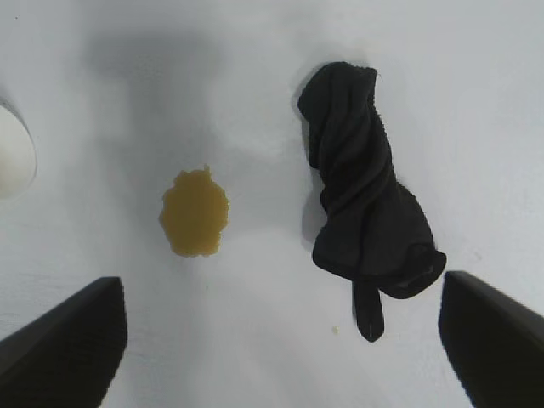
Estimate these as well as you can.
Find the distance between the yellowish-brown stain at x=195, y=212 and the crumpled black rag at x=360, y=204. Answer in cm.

11.5 centimeters

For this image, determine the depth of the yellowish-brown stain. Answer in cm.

29.2 centimeters

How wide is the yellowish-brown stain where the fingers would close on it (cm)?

4.8 centimeters

